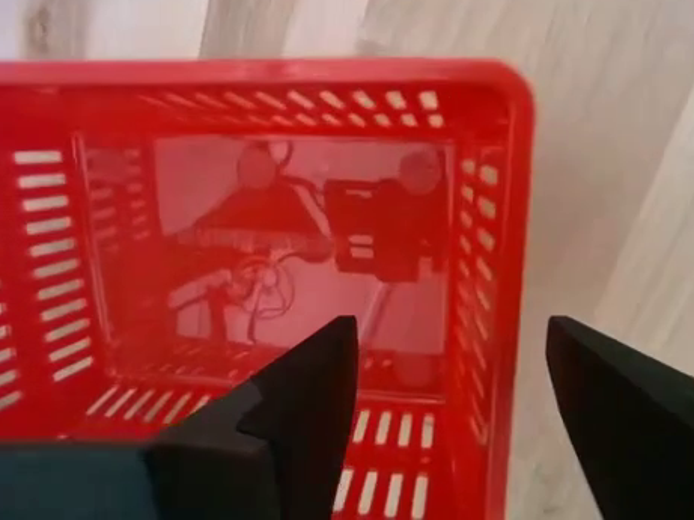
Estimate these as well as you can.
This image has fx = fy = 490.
Query: L/R offset to the red basket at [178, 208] from the tips? Reply in plain English.
Result: Roughly 8.6 centimeters to the left for the red basket.
Query: If the hand keeps moving straight where it points, how far until the fingertips are level with the red basket? Reply in plain English.
Result: That'd be 6.2 centimeters.
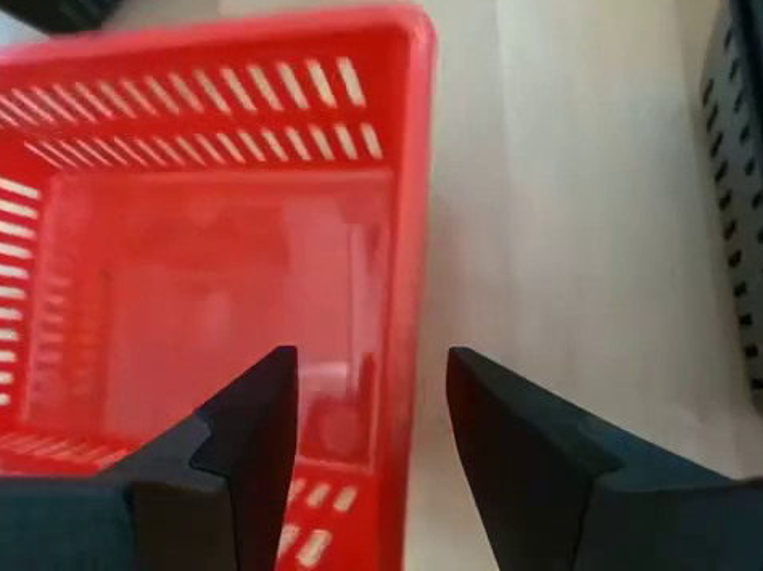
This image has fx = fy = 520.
Query: L/R offset to the red basket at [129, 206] from the tips? Reply in plain English.
Result: Roughly 7.7 centimeters to the left for the red basket.
Query: If the hand keeps moving straight where it points, how far until the fingertips are level with the red basket? Reply in plain English.
Result: That'd be 7.9 centimeters.
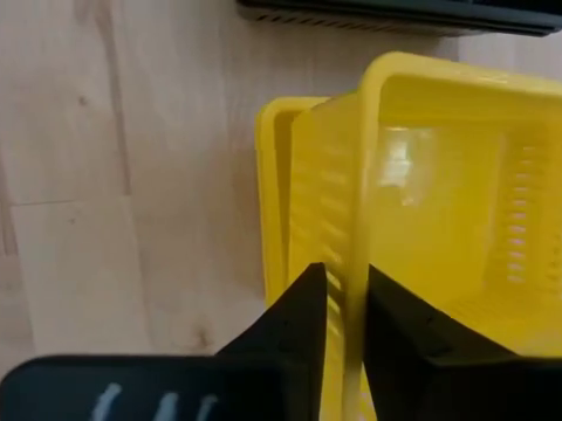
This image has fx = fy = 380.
Query: L/R offset to the yellow basket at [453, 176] from the tips? Reply in plain English.
Result: Roughly 6.2 centimeters to the right for the yellow basket.
Query: If the hand keeps moving straight where it points, how far until the fingertips are level with the yellow basket? Reply in plain English.
Result: That'd be 8.1 centimeters.
